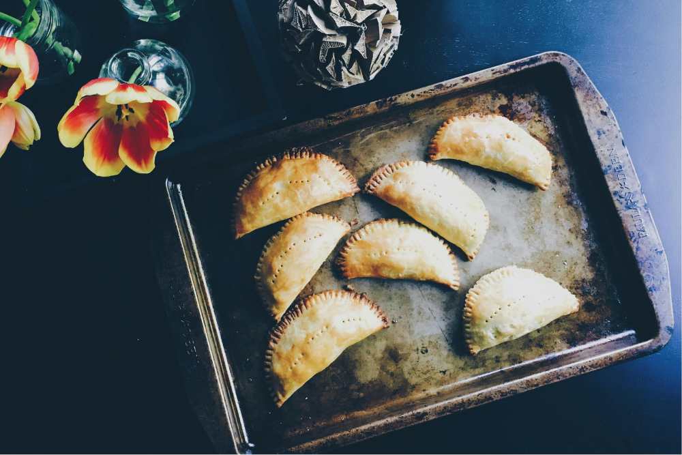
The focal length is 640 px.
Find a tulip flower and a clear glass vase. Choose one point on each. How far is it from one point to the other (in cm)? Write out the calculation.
Tulip flower: pixel (119, 125), depth ≈ 50.3 cm
Clear glass vase: pixel (154, 71), depth ≈ 59.9 cm
Offset in the image plane ≈ 6.6 cm
Depth offset = 59.9 - 50.3 = 9.6 cm
Distance = √(offset in the image plane² + depth offset²) = √(6.6² + 9.6²) = 11.6 cm
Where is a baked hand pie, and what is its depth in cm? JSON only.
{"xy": [290, 189], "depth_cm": 65.7}
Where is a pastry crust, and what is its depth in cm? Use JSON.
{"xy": [317, 338], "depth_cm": 65.6}
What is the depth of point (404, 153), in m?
0.676
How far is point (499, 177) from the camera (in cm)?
67.5
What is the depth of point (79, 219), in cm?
67.7
